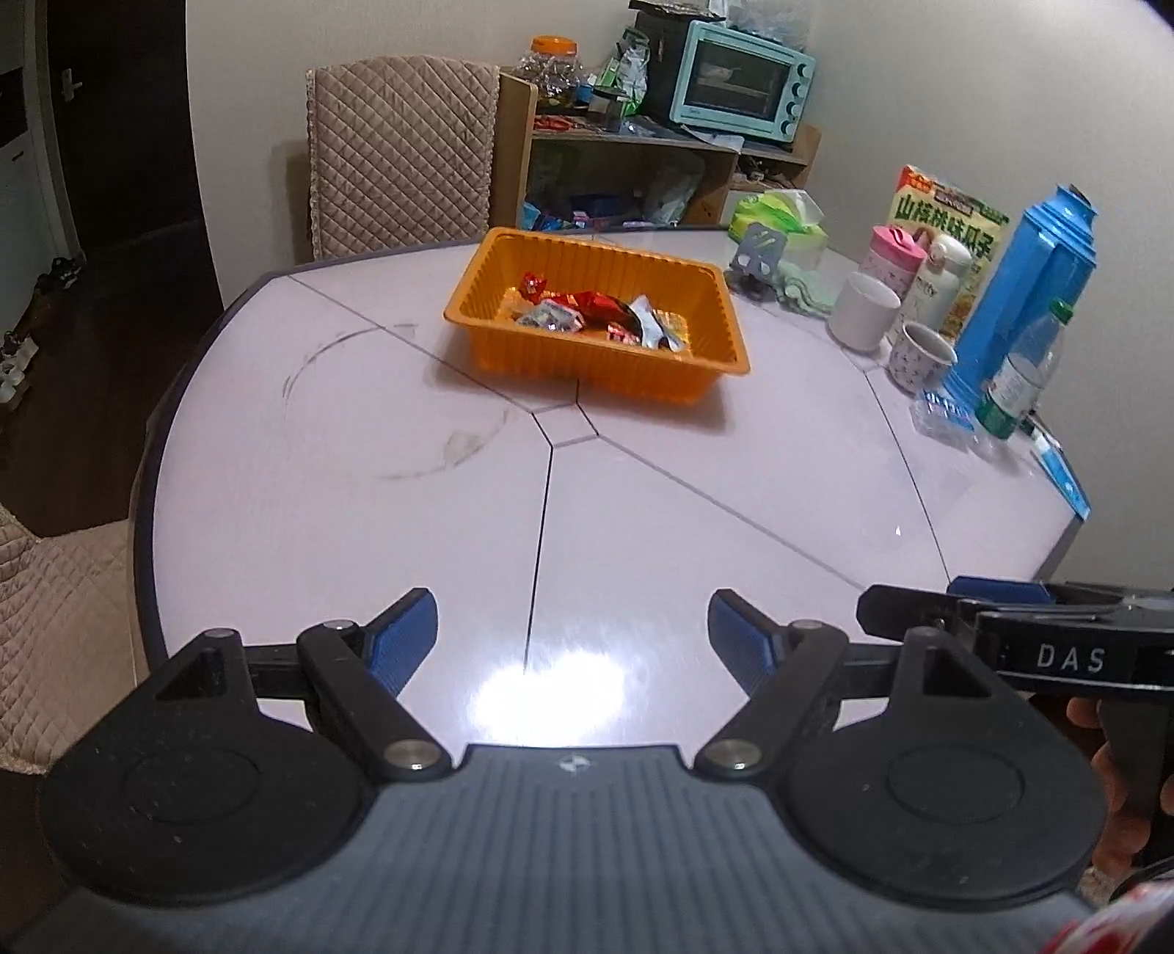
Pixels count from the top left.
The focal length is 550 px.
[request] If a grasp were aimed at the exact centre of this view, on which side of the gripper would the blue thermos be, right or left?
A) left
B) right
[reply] B)
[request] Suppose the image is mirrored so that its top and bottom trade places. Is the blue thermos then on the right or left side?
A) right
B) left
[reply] A)
